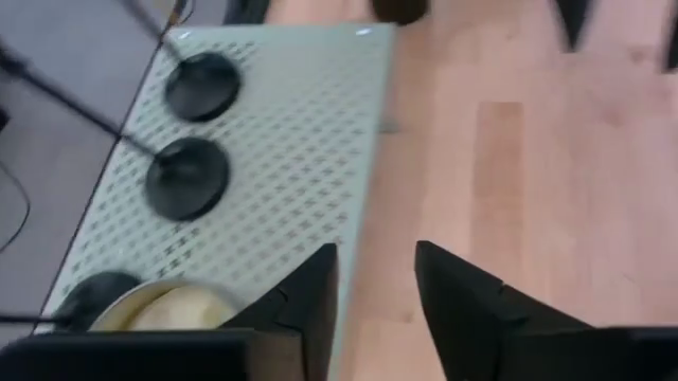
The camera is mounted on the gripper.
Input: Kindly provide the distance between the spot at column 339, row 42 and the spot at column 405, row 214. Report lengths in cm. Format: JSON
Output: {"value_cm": 17.8}
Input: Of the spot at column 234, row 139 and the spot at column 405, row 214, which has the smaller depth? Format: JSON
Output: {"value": "spot at column 234, row 139"}
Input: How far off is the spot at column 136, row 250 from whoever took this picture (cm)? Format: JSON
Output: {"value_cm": 24.4}
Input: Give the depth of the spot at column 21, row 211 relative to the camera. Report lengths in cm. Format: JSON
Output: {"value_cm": 154.5}
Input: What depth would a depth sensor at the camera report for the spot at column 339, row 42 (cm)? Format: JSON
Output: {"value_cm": 27.6}
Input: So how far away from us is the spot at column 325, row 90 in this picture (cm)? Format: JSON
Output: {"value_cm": 26.2}
